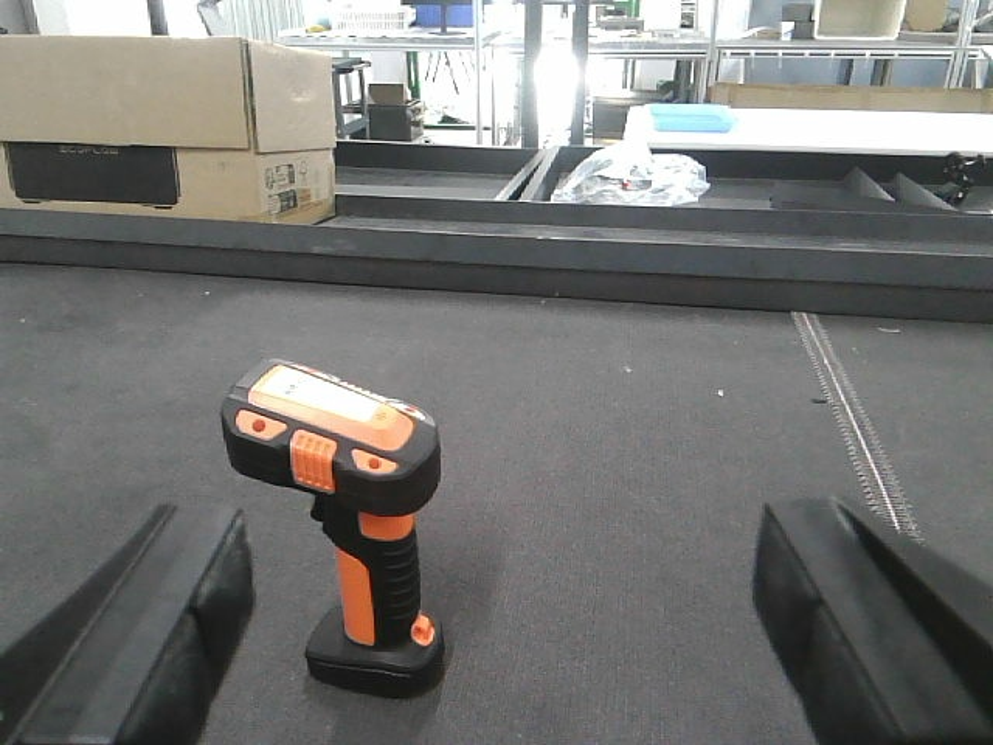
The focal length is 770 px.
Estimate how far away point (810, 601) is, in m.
0.091
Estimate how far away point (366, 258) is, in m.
0.987
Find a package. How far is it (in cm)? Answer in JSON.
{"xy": [146, 124], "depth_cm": 99.8}
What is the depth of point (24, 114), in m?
1.025
